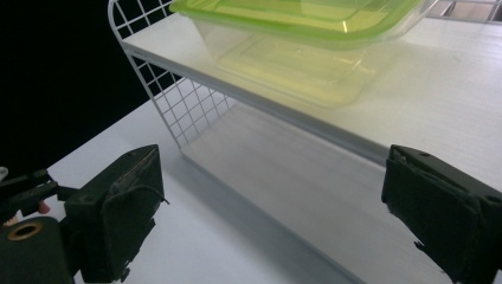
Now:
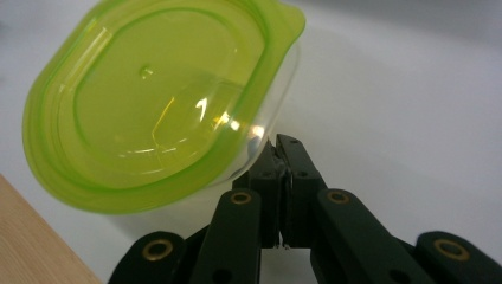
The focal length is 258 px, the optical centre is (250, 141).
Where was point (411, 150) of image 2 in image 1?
out of view
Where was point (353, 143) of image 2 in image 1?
out of view
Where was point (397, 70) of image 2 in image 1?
out of view
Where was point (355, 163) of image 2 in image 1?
out of view
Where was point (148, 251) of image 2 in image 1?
on the gripper
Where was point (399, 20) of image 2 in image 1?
out of view
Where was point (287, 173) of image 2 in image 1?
on the gripper
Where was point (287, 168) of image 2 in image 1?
on the gripper
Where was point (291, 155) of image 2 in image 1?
on the gripper
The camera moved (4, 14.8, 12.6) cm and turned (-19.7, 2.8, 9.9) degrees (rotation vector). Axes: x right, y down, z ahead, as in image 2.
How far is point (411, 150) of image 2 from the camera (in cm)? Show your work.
In image 1: out of view, so can't triangulate
Estimated depth ≈ 12.4 cm
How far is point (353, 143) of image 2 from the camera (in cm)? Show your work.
In image 1: out of view, so can't triangulate
Estimated depth ≈ 13.2 cm
